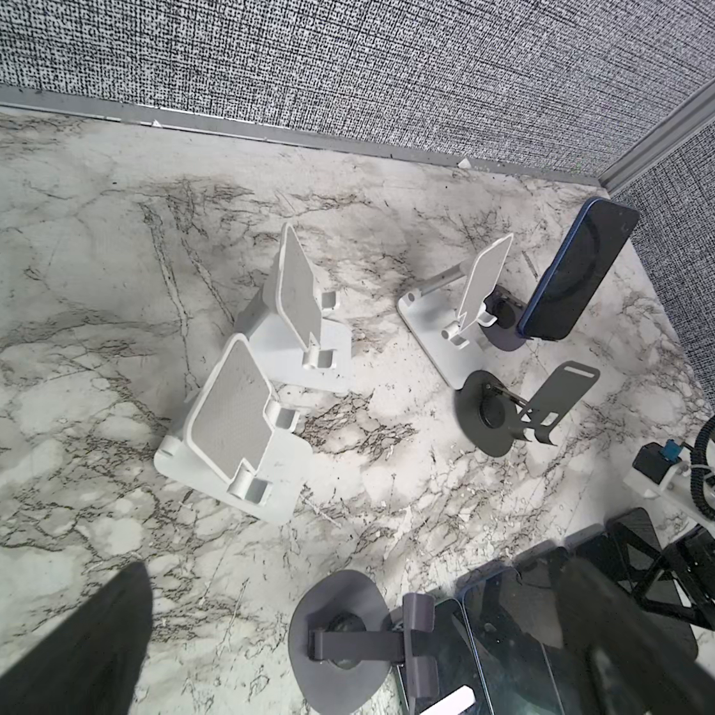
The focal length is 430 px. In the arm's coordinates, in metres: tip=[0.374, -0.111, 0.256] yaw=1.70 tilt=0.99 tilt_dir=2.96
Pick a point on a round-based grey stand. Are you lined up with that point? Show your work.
Round-based grey stand: pixel (337, 687)
Going straight down, the gripper lands at: (196, 577)
Offset right in the image ~ 0.106 m
Offset up in the image ~ -0.067 m
Image right, in the arm's axes = (cos(yaw), sin(yaw)) = (cos(1.70), sin(1.70)) = (-0.129, 0.992)
Image up, in the arm's axes = (-sin(yaw), cos(yaw)) = (-0.992, -0.129)
Move = offset right * image right + offset up * image up = 0.106 * (-0.129, 0.992) + (-0.067) * (-0.992, -0.129) = (0.053, 0.114) m
Goal = tip + move = (0.374, -0.111) + (0.053, 0.114) = (0.427, 0.003) m
Length of the move = sqrt(0.053**2 + 0.114**2) = 0.126 m
Lined up (within 0.02 m)? 0.126 >= 0.02, so no
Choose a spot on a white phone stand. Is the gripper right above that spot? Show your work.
White phone stand: pixel (294, 333)
Going straight down, the gripper lands at: (196, 577)
Offset right in the image ~ 0.031 m
Offset up in the image ~ 0.137 m
Image right, in the arm's axes = (cos(yaw), sin(yaw)) = (cos(1.70), sin(1.70)) = (-0.129, 0.992)
Image up, in the arm's axes = (-sin(yaw), cos(yaw)) = (-0.992, -0.129)
Move = offset right * image right + offset up * image up = 0.031 * (-0.129, 0.992) + 0.137 * (-0.992, -0.129) = (-0.140, 0.013) m
Goal = tip + move = (0.374, -0.111) + (-0.140, 0.013) = (0.234, -0.098) m
Length of the move = sqrt((-0.140)**2 + 0.013**2) = 0.141 m
Lined up (within 0.02 m)? 0.141 >= 0.02, so no
